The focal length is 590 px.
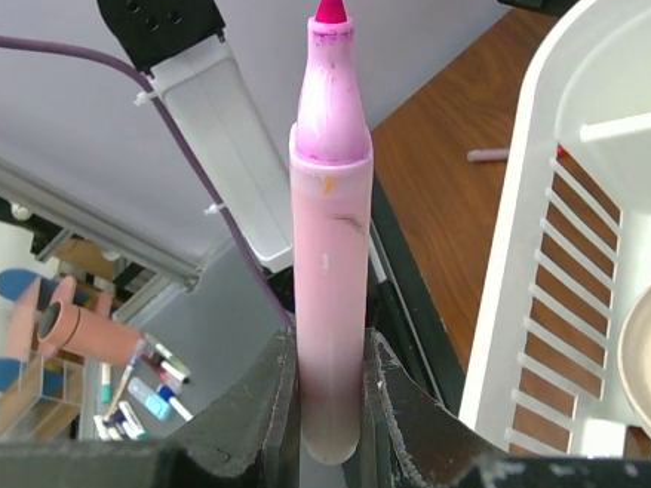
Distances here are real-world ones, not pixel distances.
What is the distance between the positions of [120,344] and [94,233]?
187mm

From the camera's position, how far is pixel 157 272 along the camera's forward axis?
2.783 ft

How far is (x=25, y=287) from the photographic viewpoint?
2666 mm

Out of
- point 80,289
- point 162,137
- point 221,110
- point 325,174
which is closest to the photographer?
point 325,174

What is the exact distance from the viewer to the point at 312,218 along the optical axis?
102 mm

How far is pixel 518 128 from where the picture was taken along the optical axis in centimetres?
36.8

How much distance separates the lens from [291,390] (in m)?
0.11

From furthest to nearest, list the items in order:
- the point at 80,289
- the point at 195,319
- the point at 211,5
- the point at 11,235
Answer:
the point at 11,235, the point at 80,289, the point at 195,319, the point at 211,5

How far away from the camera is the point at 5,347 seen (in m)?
2.49

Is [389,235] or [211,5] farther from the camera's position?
[389,235]

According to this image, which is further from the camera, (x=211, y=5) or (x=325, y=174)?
(x=211, y=5)

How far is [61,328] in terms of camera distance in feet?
2.67

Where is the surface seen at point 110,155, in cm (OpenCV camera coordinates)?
(-26.9, -11.1, 74.0)

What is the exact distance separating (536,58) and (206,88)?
0.712 feet

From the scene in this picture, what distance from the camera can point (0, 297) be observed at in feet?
8.61

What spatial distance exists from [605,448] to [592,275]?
11.4 centimetres

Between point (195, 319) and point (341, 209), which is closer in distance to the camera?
point (341, 209)

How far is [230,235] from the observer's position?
860 mm

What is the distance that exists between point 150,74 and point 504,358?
272 mm

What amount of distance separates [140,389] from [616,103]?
0.69m

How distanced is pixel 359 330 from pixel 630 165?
35.9cm

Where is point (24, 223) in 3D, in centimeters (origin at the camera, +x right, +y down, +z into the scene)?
(-75.1, -5.1, 146.5)

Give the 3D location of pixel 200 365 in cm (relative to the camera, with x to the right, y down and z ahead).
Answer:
(-16.4, 16.0, 76.5)
